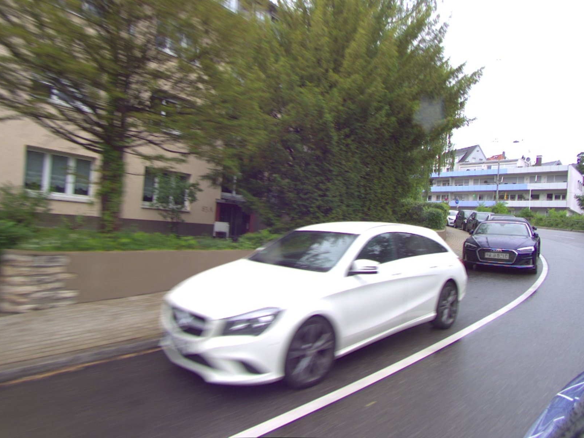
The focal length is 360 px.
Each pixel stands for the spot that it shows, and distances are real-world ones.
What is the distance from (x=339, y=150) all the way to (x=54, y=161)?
868 cm

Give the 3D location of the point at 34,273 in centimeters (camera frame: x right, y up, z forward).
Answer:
(-347, -71, 476)

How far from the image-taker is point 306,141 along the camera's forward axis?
8.82 m

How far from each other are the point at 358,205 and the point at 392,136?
224 centimetres

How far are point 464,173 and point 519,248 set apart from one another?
64912mm

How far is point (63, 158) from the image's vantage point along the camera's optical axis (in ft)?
36.0

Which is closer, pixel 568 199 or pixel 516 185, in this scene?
pixel 568 199

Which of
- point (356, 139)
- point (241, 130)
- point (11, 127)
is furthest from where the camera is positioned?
point (11, 127)

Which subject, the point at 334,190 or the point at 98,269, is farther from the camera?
the point at 334,190

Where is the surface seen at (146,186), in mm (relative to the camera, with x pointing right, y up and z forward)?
(-5304, 1133, 13041)

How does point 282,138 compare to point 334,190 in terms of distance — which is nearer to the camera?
point 334,190

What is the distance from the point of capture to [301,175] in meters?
8.85

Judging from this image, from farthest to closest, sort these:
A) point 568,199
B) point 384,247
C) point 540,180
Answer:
point 540,180, point 568,199, point 384,247

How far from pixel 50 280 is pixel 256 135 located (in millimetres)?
4093

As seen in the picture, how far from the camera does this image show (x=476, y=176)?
68.6 meters

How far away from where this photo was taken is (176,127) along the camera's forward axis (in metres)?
5.52

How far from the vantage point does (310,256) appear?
17.9 feet

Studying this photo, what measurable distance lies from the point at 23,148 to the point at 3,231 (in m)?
3.66

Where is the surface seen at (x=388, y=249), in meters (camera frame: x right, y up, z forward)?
(1.20, -0.36, 4.55)

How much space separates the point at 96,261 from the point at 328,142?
546 centimetres

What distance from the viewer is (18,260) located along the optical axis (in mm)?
4635

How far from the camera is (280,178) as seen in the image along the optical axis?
9403mm

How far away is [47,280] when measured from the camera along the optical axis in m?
4.85
